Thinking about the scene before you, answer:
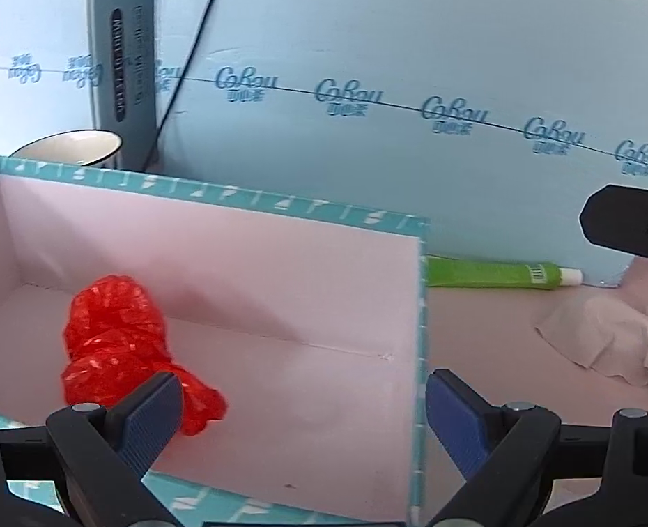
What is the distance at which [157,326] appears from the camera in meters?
0.282

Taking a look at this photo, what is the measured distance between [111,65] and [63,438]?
1.471 feet

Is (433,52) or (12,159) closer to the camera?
(12,159)

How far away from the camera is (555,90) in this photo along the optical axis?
36.6 centimetres

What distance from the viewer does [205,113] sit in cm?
42.8

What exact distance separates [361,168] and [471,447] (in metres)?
0.347

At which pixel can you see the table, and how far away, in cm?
[479,322], 40.3 cm

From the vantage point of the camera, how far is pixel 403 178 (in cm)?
43.0

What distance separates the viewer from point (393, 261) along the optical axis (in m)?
0.309

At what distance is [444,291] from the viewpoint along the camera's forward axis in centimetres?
43.2

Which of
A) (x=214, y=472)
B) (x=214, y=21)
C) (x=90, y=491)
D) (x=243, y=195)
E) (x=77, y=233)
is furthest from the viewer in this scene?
(x=214, y=21)

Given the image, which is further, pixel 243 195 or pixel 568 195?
pixel 568 195

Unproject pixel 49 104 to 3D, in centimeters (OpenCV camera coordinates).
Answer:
(-27.4, -16.0, 45.5)

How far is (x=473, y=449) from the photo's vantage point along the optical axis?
0.341 feet

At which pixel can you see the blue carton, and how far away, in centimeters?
[409, 99], 39.3 centimeters

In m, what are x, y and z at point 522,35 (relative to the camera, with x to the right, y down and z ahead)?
(0.152, -0.171, 0.348)

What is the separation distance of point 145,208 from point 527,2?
1.020 ft

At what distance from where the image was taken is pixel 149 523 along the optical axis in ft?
0.202

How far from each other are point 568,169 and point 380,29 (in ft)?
0.632
